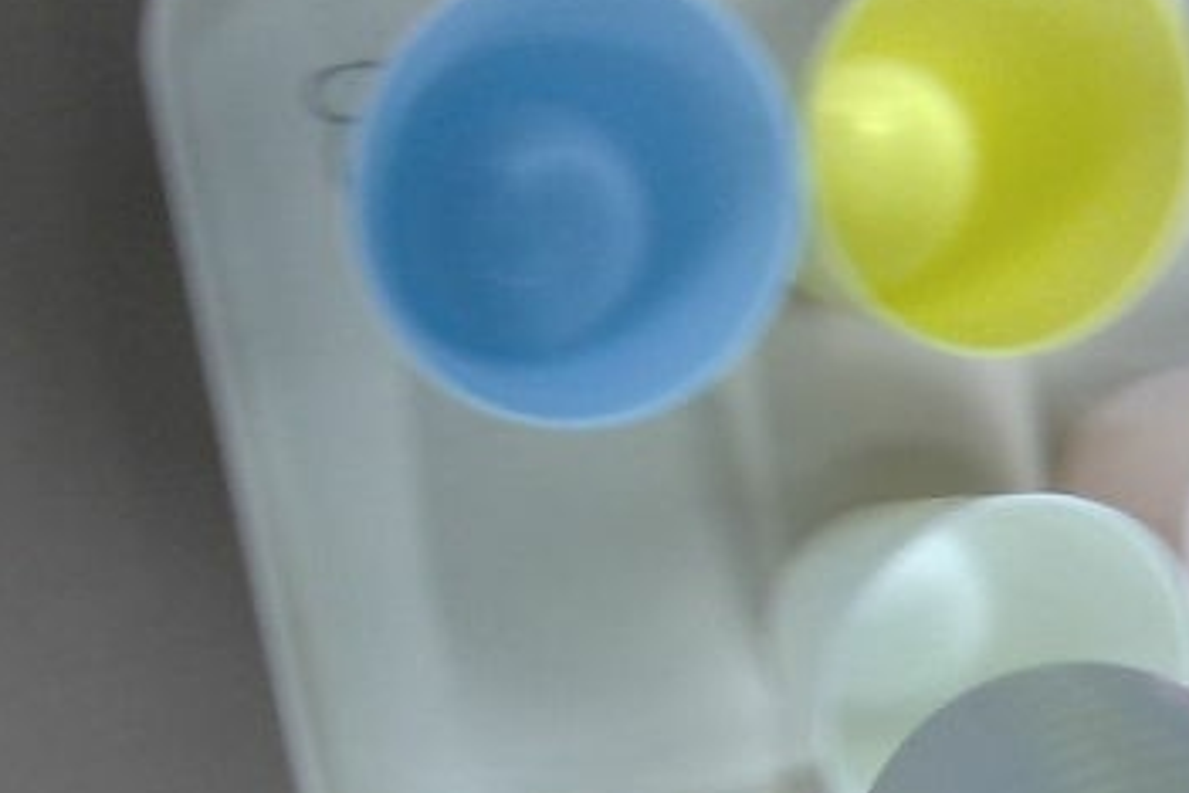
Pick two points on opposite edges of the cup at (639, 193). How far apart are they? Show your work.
True size: about 8.6 cm
Opposite edges: (353, 193), (797, 193)
Apparent size = 797 - 353 = 444 px
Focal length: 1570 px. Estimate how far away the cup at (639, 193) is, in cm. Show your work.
Distance from the camera = focal length * true size / apparent size = 1570 * 8.6 / 444 = 30.4 cm
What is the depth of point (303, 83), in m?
0.34
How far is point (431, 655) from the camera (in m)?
0.36
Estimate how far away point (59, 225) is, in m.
0.32
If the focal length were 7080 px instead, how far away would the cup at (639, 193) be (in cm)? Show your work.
Distance from the camera = focal length * true size / apparent size = 7080 * 8.6 / 444 = 137.1 cm
